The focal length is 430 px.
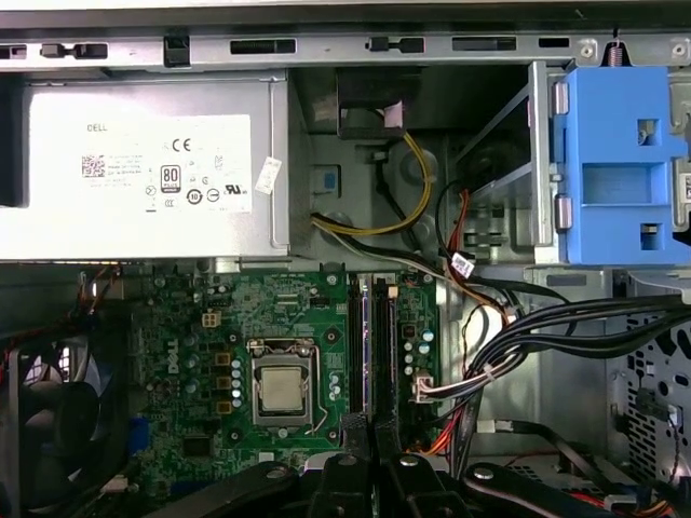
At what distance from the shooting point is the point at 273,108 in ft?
0.609

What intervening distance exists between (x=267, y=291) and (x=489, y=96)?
0.661 feet

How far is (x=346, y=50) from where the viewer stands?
0.176 meters

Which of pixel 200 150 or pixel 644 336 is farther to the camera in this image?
pixel 644 336

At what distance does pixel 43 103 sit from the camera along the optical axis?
187 mm

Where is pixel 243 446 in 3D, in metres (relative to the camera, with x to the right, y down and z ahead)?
(-0.076, 0.139, 0.324)

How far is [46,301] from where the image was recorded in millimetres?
237

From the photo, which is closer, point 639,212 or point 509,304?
point 639,212

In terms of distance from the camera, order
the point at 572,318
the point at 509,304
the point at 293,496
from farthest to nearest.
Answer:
the point at 509,304, the point at 572,318, the point at 293,496

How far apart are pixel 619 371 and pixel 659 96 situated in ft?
0.794

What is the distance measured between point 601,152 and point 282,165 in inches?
5.19

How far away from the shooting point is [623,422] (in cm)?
33.2

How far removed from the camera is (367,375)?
1.044 feet

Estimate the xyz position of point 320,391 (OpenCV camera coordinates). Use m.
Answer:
(-0.018, 0.097, 0.324)

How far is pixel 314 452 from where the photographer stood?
12.76 inches

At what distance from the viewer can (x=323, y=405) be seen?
0.324m

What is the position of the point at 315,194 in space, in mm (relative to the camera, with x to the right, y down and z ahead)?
(-22, -54, 337)

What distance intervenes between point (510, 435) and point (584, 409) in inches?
2.55

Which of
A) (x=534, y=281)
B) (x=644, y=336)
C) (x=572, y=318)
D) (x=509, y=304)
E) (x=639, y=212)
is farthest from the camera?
(x=509, y=304)

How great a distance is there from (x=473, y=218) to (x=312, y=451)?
0.216 metres

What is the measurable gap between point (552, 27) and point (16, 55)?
0.223 metres

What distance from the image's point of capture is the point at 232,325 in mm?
326

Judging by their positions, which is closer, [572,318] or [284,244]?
[284,244]
